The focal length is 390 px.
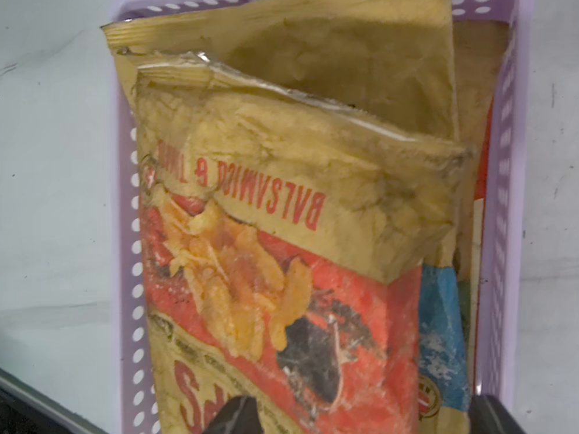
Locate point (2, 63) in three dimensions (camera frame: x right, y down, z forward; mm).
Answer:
(-292, -151, 466)

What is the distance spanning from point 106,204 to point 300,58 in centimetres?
27.2

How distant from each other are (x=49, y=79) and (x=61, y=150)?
68 mm

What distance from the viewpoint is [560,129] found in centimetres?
22.1

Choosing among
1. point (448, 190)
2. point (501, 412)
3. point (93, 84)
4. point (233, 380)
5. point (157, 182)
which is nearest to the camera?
point (501, 412)

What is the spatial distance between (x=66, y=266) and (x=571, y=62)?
0.476 meters

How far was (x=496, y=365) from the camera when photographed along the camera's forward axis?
199mm

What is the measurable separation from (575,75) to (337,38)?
15.3cm

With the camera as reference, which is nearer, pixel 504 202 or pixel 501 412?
pixel 501 412

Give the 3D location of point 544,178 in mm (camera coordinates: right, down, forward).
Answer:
(165, -23, 229)

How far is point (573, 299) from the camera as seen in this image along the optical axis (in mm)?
228

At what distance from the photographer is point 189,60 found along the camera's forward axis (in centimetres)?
19.4

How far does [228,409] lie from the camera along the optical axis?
9.3 cm

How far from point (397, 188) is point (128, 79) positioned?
200 millimetres

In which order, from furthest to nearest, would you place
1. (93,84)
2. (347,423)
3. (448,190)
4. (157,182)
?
1. (93,84)
2. (157,182)
3. (347,423)
4. (448,190)

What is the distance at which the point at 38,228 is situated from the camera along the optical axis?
1.512 ft

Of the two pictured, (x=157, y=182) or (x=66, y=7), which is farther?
(x=66, y=7)

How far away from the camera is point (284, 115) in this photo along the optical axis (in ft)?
0.485

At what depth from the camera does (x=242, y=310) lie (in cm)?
18.4

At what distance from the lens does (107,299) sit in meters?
0.422

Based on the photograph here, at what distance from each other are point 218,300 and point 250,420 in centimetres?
10.6

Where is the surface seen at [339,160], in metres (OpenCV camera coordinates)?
(0.018, -0.018, 0.134)

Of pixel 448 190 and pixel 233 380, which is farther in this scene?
pixel 233 380
